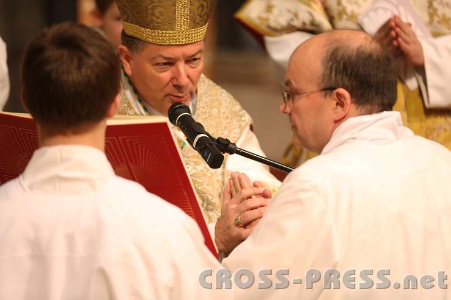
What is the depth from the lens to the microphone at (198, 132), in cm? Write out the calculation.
Opposite edges: (171, 105), (221, 164)
Real size across the view ≈ 28.3 cm
Size in pixels = √((221 − 171)² + (164 − 105)²) = 77 px
Focal length ≈ 1570 px
Depth = focal length × real size / size in pixels = 1570 × 28.3 / 77 = 577.0 cm
